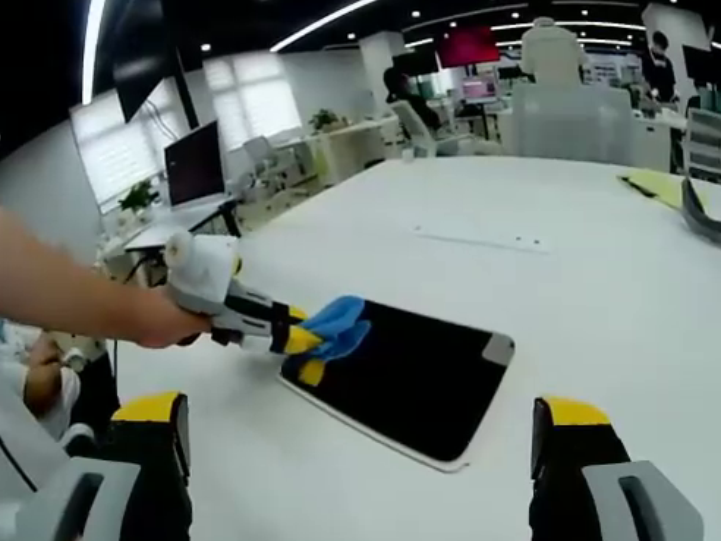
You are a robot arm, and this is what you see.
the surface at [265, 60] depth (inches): 162.7
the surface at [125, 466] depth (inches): 2.1
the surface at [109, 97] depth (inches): 102.6
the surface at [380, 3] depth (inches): 140.3
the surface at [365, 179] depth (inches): 41.4
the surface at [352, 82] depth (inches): 211.8
